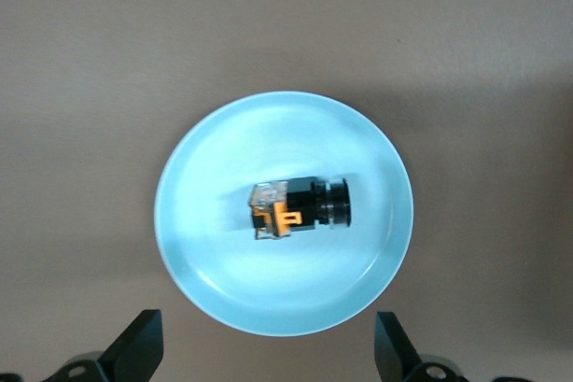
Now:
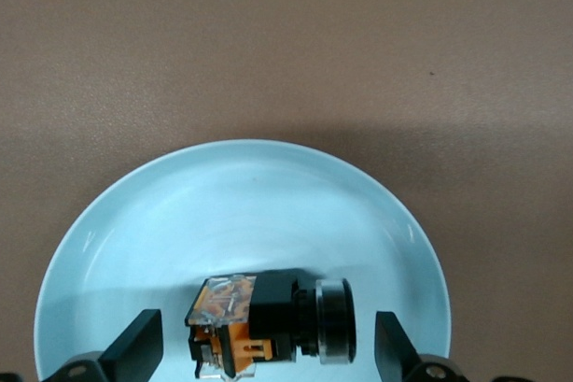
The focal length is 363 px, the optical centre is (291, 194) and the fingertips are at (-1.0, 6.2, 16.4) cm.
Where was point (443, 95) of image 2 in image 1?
[407, 55]
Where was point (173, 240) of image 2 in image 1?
[233, 160]
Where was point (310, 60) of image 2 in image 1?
[315, 34]
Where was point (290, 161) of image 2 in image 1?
[306, 104]
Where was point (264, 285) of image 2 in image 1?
[293, 183]
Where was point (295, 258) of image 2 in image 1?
[311, 169]
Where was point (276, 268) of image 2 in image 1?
[299, 177]
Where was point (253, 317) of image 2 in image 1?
[289, 199]
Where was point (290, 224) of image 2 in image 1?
[308, 147]
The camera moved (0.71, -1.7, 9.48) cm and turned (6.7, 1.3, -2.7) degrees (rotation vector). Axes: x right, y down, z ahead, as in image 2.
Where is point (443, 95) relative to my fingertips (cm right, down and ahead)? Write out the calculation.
Match in image 1: (407, 55)
Lens distortion: small
Corrected for the turn = (407, 55) rotated by (-6.7, -1.3, 2.7) degrees = (399, 108)
Shift in x = 399 - 443 = -44 px
Pixels from centre = 399 - 291 = 108 px
Depth = (focal length * move right - pixels from centre * move ahead) / shift = (363 * 0.71 - 108 * 9.48) / (-44) = (257.73 - 1023.84) / (-44) = -766.11 / (-44) = 17.4 cm
Right of the camera = (x - centre x) * depth / focal length = (443 - 291) * 17.4 / 363 = 7.3 cm
Down from the camera = (y - centre y) * depth / focal length = (95 - 194) * 17.4 / 363 = -4.7 cm
Offset = (right, down, depth) - fingertips = (7.3, -4.7, 17.4) - (-1.0, 6.2, 16.4) = (8.3, -10.9, 1.0) cm
Between the fingers? no
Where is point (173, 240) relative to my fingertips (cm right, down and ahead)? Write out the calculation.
Match in image 1: (233, 160)
Lens distortion: small
Corrected for the turn = (233, 160) rotated by (-6.7, -1.3, 2.7) degrees = (225, 200)
Shift in x = 225 - 173 = 52 px
Pixels from centre = 225 - 291 = -66 px
Depth = (focal length * move right - pixels from centre * move ahead) / shift = (363 * 0.71 - (-66) * 9.48) / 52 = (257.73 - (-625.68)) / 52 = 883.41 / 52 = 17.0 cm
Right of the camera = (x - centre x) * depth / focal length = (173 - 291) * 17.0 / 363 = -5.5 cm
Down from the camera = (y - centre y) * depth / focal length = (240 - 194) * 17.0 / 363 = 2.2 cm
Offset = (right, down, depth) - fingertips = (-5.5, 2.2, 17.0) - (-1.0, 6.2, 16.4) = (-4.5, -4.0, 0.6) cm
Between the fingers? no
